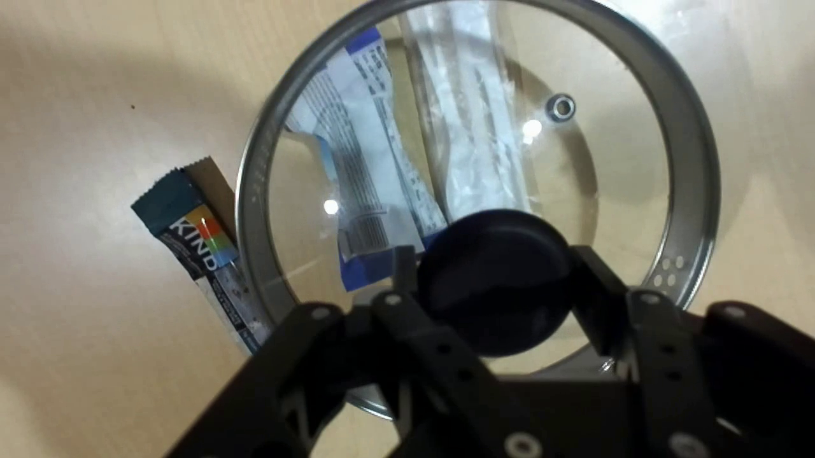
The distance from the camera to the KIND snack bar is 26.5 centimeters.
